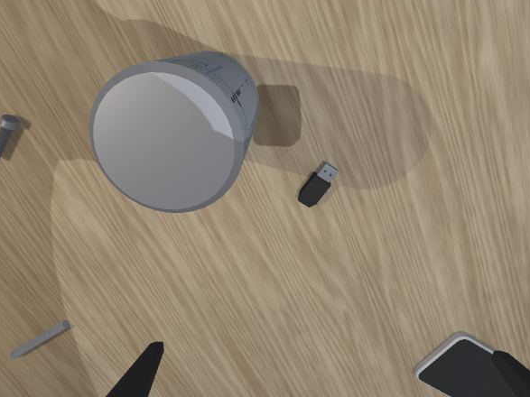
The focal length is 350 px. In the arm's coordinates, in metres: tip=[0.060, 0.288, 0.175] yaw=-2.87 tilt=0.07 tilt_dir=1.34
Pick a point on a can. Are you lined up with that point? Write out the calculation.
Can: at (175, 129)
Going straight down, the gripper lands at: (302, 152)
Offset right in the image ≈ -0.065 m
Offset up in the image ≈ 0.044 m
Image right, in the arm's axes = (cos(yaw), sin(yaw)) = (cos(-2.87), sin(-2.87)) = (-0.963, -0.268)
Image up, in the arm's axes = (-sin(yaw), cos(yaw)) = (0.268, -0.963)
Move = offset right × image right + offset up × image up = -0.065 × (-0.963, -0.268) + 0.044 × (0.268, -0.963) = (0.074, -0.025) m
Goal = tip + move = (0.060, 0.288) + (0.074, -0.025) = (0.134, 0.263) m
Length of the move = √(0.074² + (-0.025)²) = 0.078 m
Lined up (within 0.02 m)? 0.078 ≥ 0.02, so no
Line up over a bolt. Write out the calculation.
Bolt: at (3, 136)
Going straight down, the gripper lands at: (302, 152)
Offset right in the image ≈ -0.232 m
Offset up in the image ≈ 0.008 m
Image right, in the arm's axes = (cos(yaw), sin(yaw)) = (cos(-2.87), sin(-2.87)) = (-0.963, -0.268)
Image up, in the arm's axes = (-sin(yaw), cos(yaw)) = (0.268, -0.963)
Move = offset right × image right + offset up × image up = -0.232 × (-0.963, -0.268) + 0.008 × (0.268, -0.963) = (0.226, 0.054) m
Goal = tip + move = (0.060, 0.288) + (0.226, 0.054) = (0.286, 0.342) m
Length of the move = √(0.226² + 0.054²) = 0.232 m
Lined up already (within 0.02 m)? 0.232 ≥ 0.02, so no
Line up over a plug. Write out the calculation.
Plug: at (317, 185)
Going straight down, the gripper lands at: (302, 152)
Offset right in the image ≈ 0.013 m
Offset up in the image ≈ -0.024 m
Image right, in the arm's axes = (cos(yaw), sin(yaw)) = (cos(-2.87), sin(-2.87)) = (-0.963, -0.268)
Image up, in the arm's axes = (-sin(yaw), cos(yaw)) = (0.268, -0.963)
Move = offset right × image right + offset up × image up = 0.013 × (-0.963, -0.268) + (-0.024) × (0.268, -0.963) = (-0.019, 0.020) m
Goal = tip + move = (0.060, 0.288) + (-0.019, 0.020) = (0.041, 0.308) m
Length of the move = √((-0.019)² + 0.020²) = 0.028 m
Lined up already (within 0.02 m)? 0.028 ≥ 0.02, so no
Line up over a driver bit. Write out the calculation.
Driver bit: at (40, 339)
Going straight down, the gripper lands at: (302, 152)
Offset right in the image ≈ -0.255 m
Offset up in the image ≈ -0.206 m
Image right, in the arm's axes = (cos(yaw), sin(yaw)) = (cos(-2.87), sin(-2.87)) = (-0.963, -0.268)
Image up, in the arm's axes = (-sin(yaw), cos(yaw)) = (0.268, -0.963)
Move = offset right × image right + offset up × image up = -0.255 × (-0.963, -0.268) + (-0.206) × (0.268, -0.963) = (0.190, 0.267) m
Goal = tip + move = (0.060, 0.288) + (0.190, 0.267) = (0.250, 0.555) m
Length of the move = √(0.190² + 0.267²) = 0.328 m
Lined up already (within 0.02 m)? 0.328 ≥ 0.02, so no
